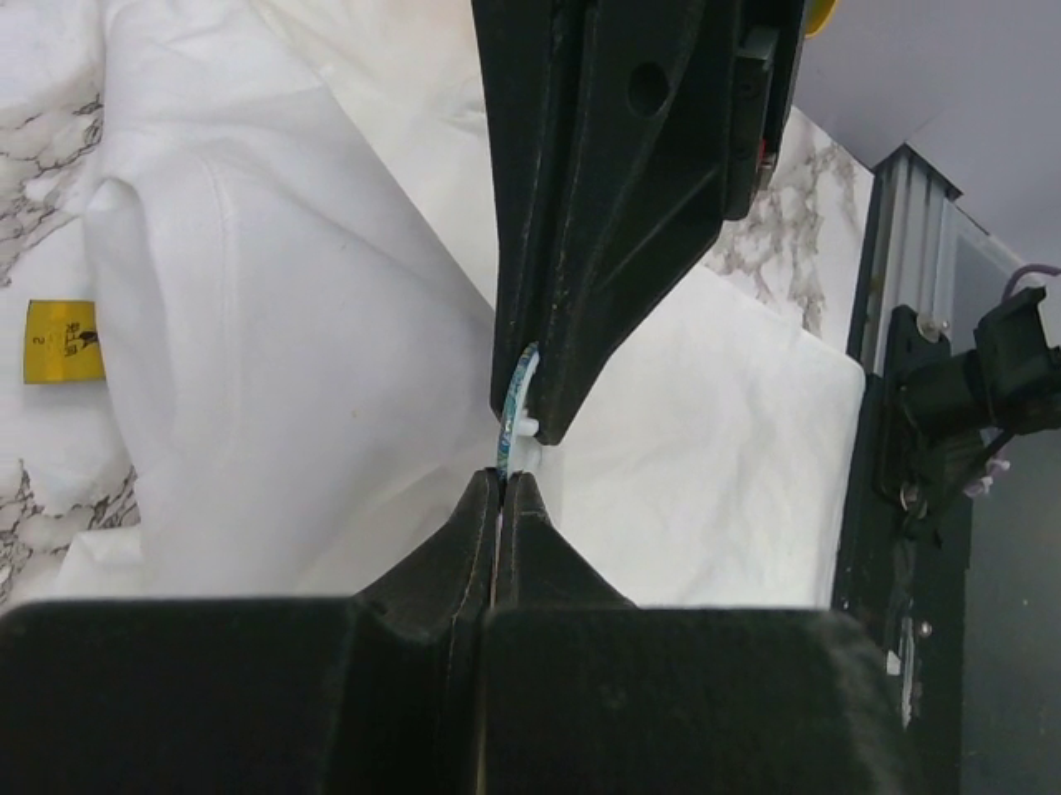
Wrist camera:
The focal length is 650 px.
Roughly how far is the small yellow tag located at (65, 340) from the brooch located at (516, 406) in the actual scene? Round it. I get 23 cm.
